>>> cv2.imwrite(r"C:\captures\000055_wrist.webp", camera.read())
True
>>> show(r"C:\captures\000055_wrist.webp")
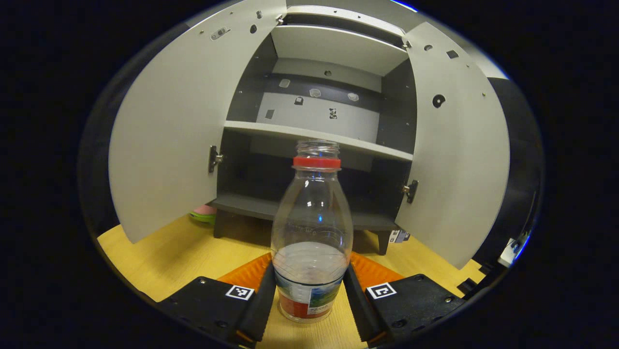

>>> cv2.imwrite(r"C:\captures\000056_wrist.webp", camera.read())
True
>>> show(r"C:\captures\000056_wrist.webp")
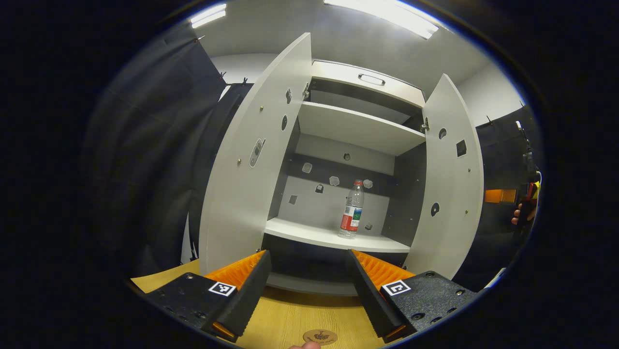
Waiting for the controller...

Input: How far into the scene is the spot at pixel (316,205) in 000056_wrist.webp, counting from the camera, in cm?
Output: The spot at pixel (316,205) in 000056_wrist.webp sits about 66.1cm away.
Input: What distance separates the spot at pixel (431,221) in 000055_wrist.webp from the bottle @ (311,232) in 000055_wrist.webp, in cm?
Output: Approximately 29.7cm.
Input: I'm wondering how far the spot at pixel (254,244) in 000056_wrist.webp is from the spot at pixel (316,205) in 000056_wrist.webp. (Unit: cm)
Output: It comes to 38.2cm.
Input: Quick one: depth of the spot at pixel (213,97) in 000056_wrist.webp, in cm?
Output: Around 81.0cm.
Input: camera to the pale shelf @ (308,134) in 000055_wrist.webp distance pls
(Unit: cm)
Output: Estimated at 32.9cm.
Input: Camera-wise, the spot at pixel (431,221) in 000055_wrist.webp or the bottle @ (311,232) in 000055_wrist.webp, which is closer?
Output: It looks like the bottle @ (311,232) in 000055_wrist.webp is nearer.
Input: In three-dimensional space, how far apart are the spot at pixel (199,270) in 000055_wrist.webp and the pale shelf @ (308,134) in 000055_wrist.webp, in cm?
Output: Straight line: 42.6cm.
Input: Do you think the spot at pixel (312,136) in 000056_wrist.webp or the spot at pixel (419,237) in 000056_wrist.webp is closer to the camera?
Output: Looks like the spot at pixel (419,237) in 000056_wrist.webp.
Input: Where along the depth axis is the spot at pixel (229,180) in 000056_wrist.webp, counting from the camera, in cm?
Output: 18.1cm or so.
